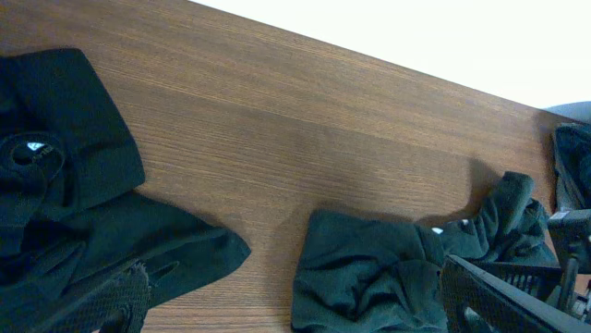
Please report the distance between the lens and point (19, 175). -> 25.5 cm
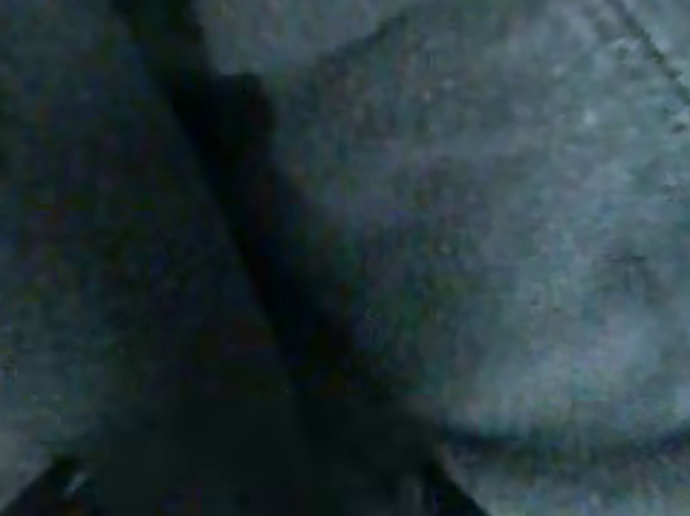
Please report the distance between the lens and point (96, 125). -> 9.5 cm
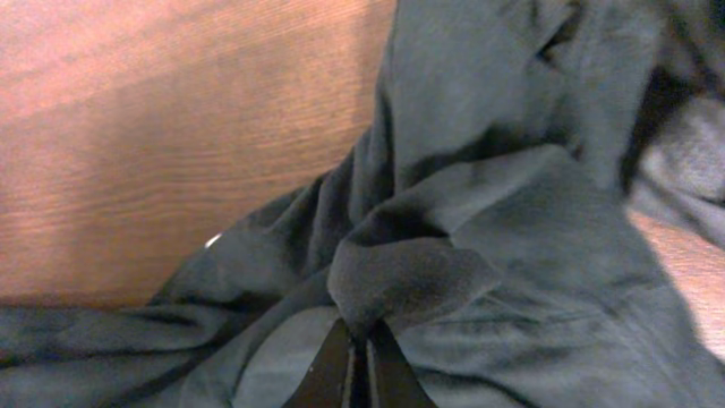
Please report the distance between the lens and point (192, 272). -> 21.8 cm
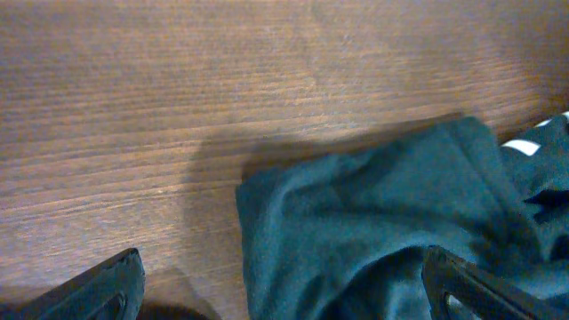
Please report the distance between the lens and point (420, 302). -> 15.0 cm
